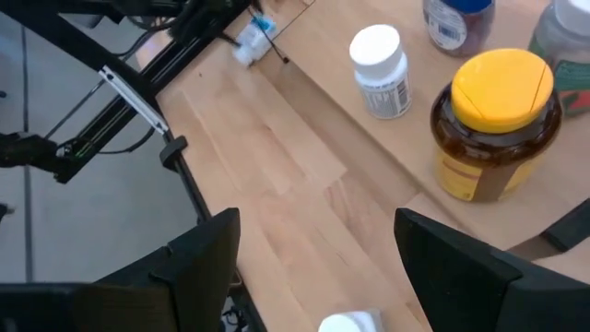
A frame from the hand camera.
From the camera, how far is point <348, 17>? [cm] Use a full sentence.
Point <348, 17> appears at a camera distance of 40.7 cm.

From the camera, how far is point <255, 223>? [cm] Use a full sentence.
Point <255, 223> appears at a camera distance of 40.9 cm.

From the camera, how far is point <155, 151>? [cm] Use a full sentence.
Point <155, 151> appears at a camera distance of 193.3 cm.

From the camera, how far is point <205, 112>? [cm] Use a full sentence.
Point <205, 112> appears at a camera distance of 53.4 cm.

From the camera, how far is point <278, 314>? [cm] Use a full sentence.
Point <278, 314> appears at a camera distance of 35.2 cm.

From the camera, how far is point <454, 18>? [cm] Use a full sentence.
Point <454, 18> appears at a camera distance of 27.4 cm.

